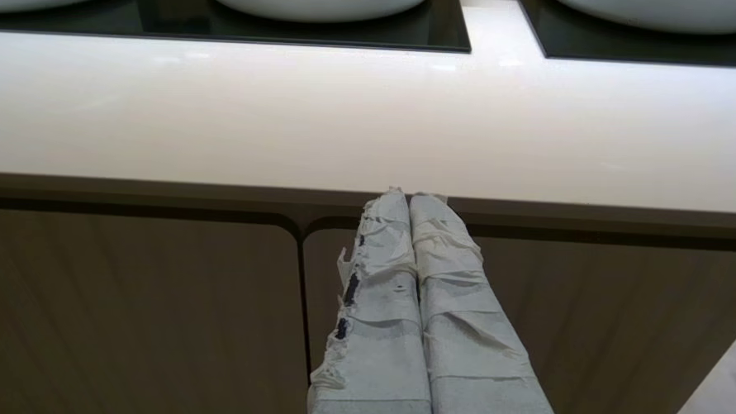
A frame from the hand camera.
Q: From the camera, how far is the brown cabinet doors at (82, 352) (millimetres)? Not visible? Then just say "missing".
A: 556 millimetres.
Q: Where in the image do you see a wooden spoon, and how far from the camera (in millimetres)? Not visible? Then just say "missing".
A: missing
